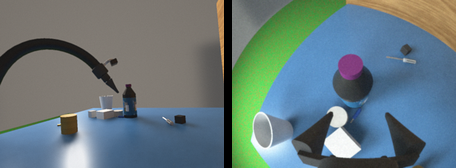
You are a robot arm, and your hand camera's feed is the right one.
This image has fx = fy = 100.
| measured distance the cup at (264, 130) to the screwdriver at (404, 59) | 48.3 centimeters |
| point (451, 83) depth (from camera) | 22.5 centimeters |
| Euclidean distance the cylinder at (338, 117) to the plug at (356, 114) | 4.6 centimeters |
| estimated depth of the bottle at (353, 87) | 13.4 centimeters |
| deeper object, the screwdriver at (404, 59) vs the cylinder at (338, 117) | The screwdriver |
